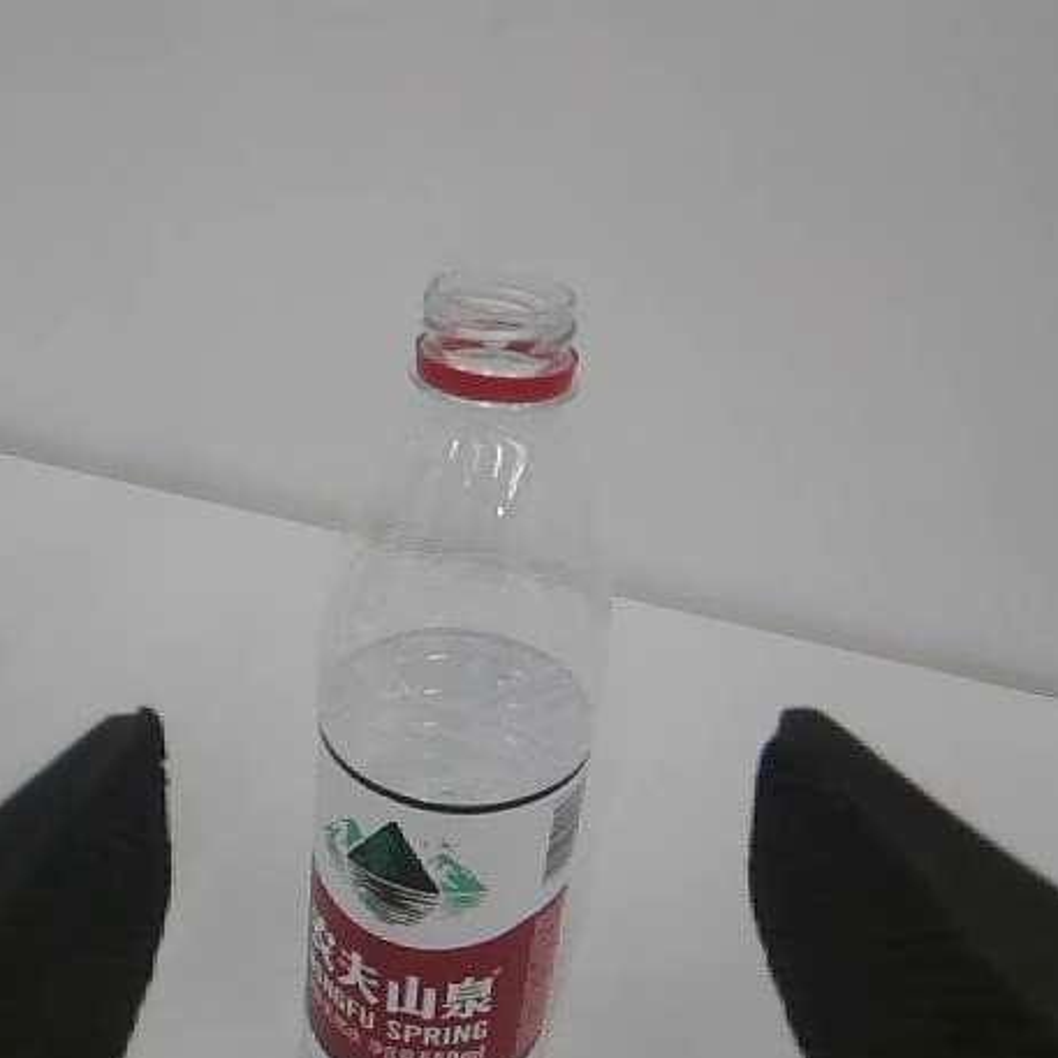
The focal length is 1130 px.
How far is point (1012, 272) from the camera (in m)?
0.441
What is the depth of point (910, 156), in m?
0.432
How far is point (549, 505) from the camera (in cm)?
53.8
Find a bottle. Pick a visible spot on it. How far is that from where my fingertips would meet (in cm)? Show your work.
Where the fingertips would meet: pixel (455, 752), depth ≈ 12.1 cm
Bottle: pixel (447, 785), depth ≈ 23.0 cm
Ahead = object depth - fingertip depth = 23.0 - 12.1 = 10.9 cm
Right of the fingertips ≈ -0.3 cm
Down from the fingertips ≈ 3.0 cm
Distance = sqrt(ahead^2 + right^2 + down^2) = sqrt(10.9^2 + (-0.3)^2 + 3.0^2) = 11.3 cm
